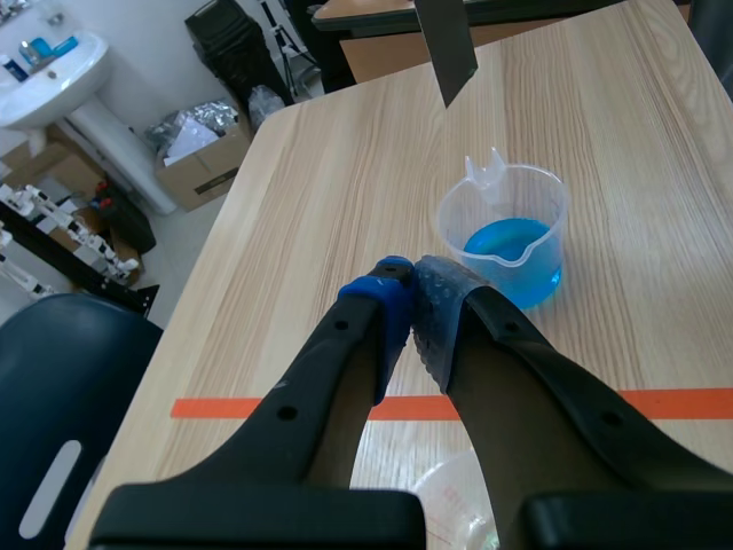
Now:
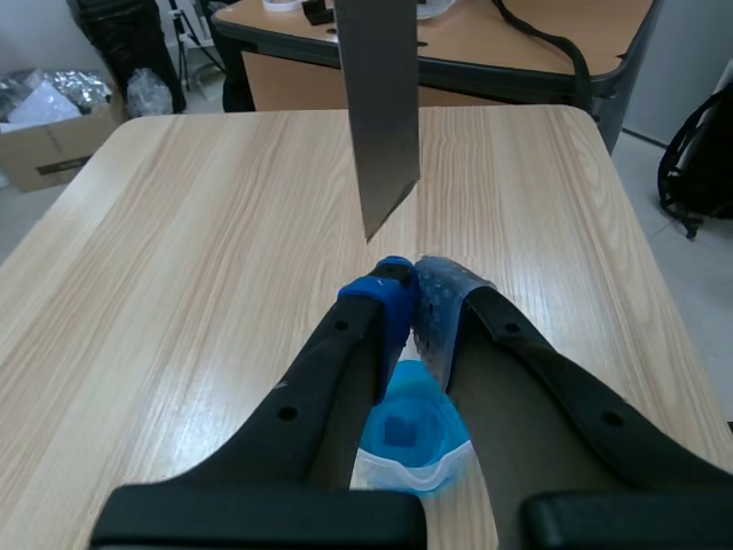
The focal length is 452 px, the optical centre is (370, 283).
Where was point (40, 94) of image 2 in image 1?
[187, 129]
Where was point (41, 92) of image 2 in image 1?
[187, 127]
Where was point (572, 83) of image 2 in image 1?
out of view
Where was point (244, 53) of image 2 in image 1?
[342, 41]
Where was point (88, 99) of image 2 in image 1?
[221, 123]
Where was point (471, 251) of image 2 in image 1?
[555, 141]
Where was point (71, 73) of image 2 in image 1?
[205, 105]
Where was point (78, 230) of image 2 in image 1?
[253, 197]
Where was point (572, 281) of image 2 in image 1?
[649, 143]
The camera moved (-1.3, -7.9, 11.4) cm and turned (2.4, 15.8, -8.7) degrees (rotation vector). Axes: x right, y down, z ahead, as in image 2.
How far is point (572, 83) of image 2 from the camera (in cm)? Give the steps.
Match in image 1: out of view, so can't triangulate
Estimated depth ≈ 56.4 cm
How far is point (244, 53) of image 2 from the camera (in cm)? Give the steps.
Match in image 1: (342, 41)
Lens distortion: small
Corrected for the turn = (342, 41) rotated by (-2.4, -15.8, 8.7) degrees = (252, 44)
Shift in y = 44 − 53 = -9 px, too small to triangulate
Estimated depth ≈ 86.6 cm
